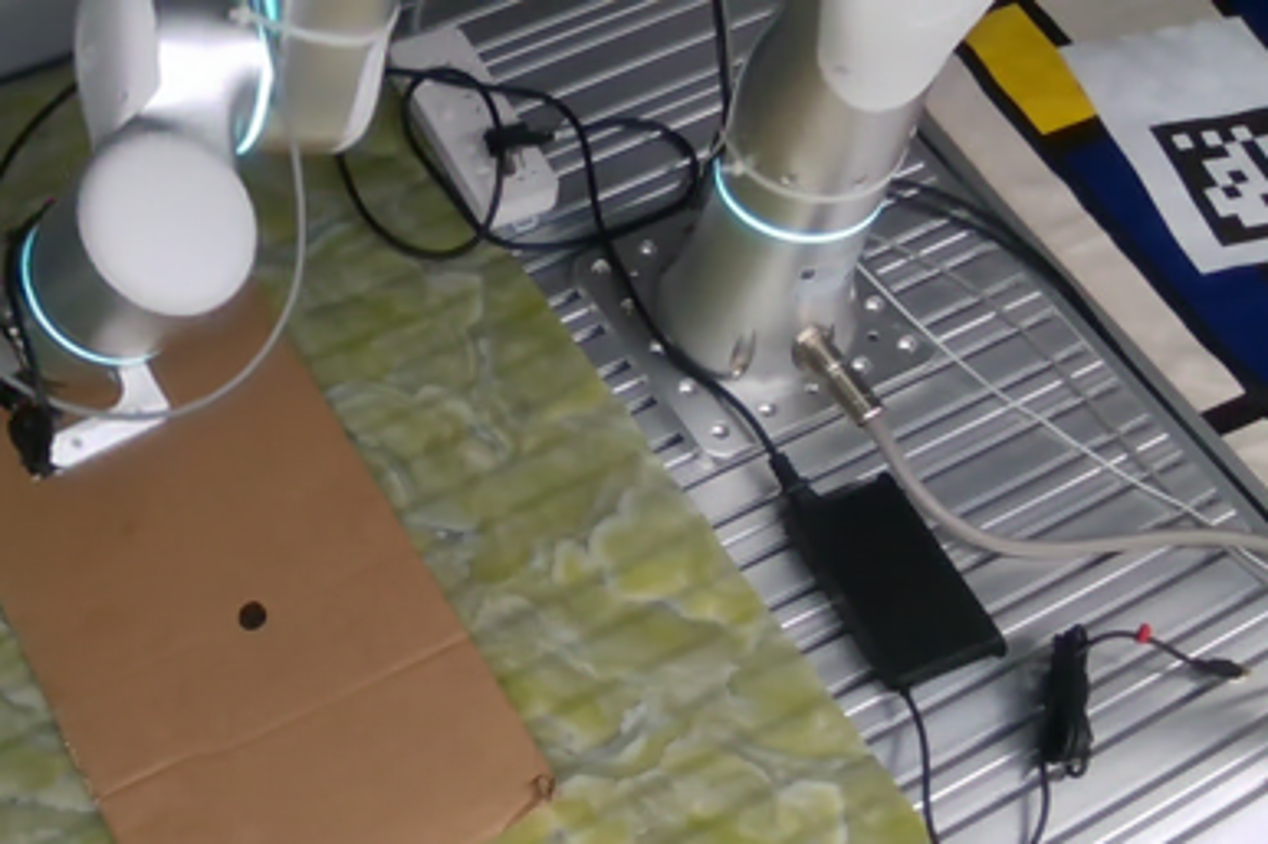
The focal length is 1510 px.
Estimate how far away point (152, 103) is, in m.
0.798
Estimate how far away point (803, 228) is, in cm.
108.3
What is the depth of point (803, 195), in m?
1.056
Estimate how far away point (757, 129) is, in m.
1.039
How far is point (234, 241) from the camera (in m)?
0.772
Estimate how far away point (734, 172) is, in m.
1.090
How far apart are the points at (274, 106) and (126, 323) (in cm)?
15.5
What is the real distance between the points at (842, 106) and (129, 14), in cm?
46.1
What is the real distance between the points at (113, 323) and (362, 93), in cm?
20.2
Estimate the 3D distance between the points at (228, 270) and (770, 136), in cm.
45.0
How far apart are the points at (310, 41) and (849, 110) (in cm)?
36.8
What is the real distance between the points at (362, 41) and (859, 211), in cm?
41.5
